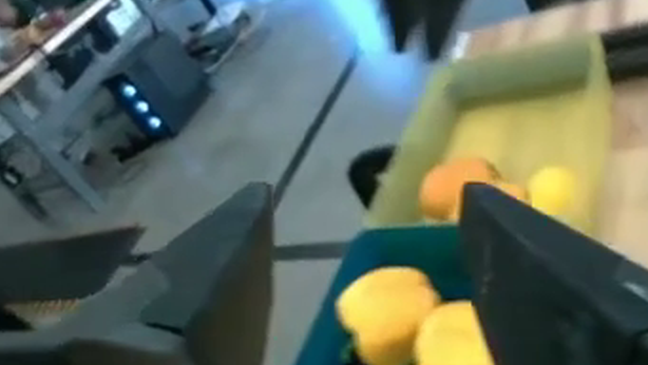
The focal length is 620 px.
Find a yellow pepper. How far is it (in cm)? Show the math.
Pixel: (390, 299)
Opposite edges: (353, 343), (437, 299)
Apparent size = √((437 − 353)² + (343 − 299)²) = 95 px
Actual size ≈ 7.1 cm
Distance = focal length × actual size / apparent size = 620 × 7.1 / 95 = 46.3 cm
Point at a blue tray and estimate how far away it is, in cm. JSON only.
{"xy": [415, 246], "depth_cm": 53.4}
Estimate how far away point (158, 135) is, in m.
3.619
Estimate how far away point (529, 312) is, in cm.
7.9
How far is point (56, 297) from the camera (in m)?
2.799
